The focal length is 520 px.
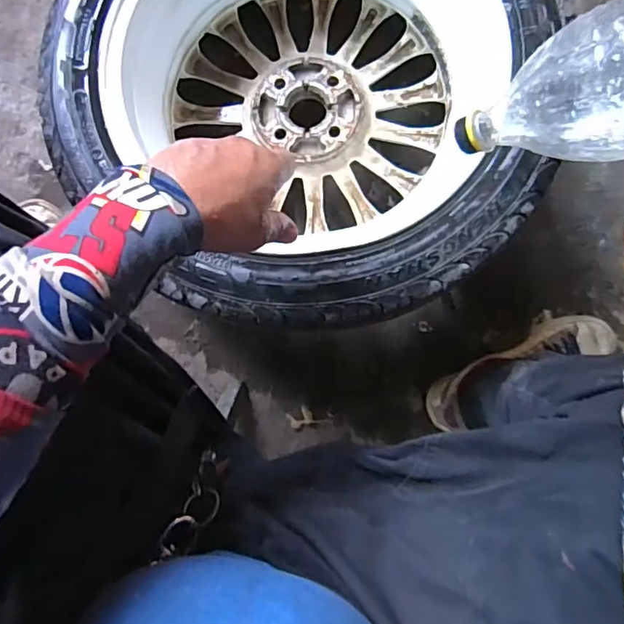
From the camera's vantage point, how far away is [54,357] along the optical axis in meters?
0.248

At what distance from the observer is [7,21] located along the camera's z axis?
694mm

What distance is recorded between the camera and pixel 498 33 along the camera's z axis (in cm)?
54.4

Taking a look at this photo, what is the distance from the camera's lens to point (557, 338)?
2.511 feet

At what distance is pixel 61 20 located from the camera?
20.78 inches

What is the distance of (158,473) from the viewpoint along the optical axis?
1.318ft

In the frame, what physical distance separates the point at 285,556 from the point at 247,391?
0.384 metres

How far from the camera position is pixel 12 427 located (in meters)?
0.238

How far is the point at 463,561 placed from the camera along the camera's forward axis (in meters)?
0.394

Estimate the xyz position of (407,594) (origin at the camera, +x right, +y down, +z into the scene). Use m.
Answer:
(0.064, 0.188, 0.395)

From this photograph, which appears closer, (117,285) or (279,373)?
(117,285)

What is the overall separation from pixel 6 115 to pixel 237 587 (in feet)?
2.291

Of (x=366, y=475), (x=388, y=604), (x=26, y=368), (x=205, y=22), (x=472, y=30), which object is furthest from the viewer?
(x=205, y=22)

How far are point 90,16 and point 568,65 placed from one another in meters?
0.497

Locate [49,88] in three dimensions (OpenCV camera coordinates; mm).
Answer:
(-282, -242, 525)

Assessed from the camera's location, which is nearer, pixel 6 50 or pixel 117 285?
pixel 117 285

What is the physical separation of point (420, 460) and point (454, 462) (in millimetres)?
26

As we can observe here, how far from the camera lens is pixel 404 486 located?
44.3 cm

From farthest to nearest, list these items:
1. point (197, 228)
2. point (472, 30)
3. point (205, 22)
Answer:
1. point (205, 22)
2. point (472, 30)
3. point (197, 228)

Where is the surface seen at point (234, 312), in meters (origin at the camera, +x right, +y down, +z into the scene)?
(-0.075, -0.004, 0.509)

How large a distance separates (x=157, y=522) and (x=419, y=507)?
0.193 metres

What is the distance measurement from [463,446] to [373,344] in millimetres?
364

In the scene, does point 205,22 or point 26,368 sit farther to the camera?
point 205,22
